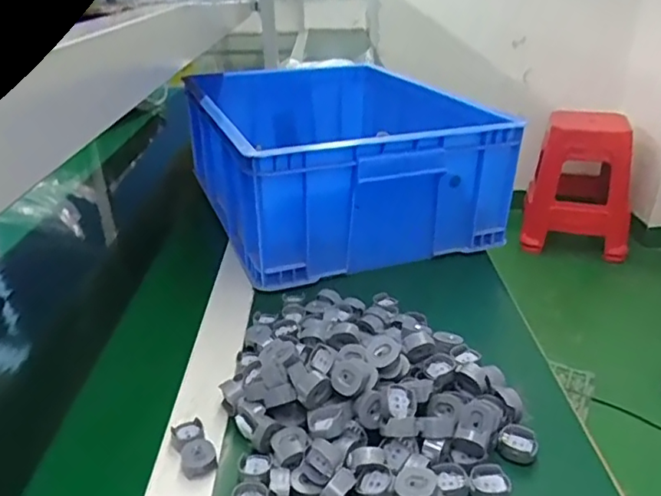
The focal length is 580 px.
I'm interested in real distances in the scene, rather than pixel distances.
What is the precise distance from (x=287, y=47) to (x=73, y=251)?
60.86 inches

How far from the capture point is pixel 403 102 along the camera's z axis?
3.057 ft

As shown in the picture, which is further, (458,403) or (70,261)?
(70,261)

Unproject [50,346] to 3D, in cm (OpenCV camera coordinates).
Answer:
(-62.0, 21.9, 128.3)

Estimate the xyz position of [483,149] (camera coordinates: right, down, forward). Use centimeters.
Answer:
(18.1, -11.6, 68.2)

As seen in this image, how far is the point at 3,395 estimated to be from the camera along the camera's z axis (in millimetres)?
1234

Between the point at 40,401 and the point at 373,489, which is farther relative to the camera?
the point at 40,401

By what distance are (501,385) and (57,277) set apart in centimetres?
107.4

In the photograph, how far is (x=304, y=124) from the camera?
40.64 inches

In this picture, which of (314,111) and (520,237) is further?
(520,237)

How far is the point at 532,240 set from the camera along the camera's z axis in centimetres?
225.4

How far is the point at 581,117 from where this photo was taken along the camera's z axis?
2.123 m

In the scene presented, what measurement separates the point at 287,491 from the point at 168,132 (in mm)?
1352

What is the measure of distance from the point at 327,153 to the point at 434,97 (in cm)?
30.9

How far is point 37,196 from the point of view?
119.4cm

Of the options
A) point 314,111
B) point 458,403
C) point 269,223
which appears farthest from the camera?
point 314,111

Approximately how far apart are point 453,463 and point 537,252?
1987 mm

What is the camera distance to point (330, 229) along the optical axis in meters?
0.659

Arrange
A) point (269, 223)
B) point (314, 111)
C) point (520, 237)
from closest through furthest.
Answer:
point (269, 223) → point (314, 111) → point (520, 237)

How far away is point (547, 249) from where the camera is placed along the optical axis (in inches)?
88.88

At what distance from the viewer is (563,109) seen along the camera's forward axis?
224.1 centimetres

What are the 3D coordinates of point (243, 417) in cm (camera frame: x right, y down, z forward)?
(-7.0, 13.5, 46.3)

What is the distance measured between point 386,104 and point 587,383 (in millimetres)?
1029
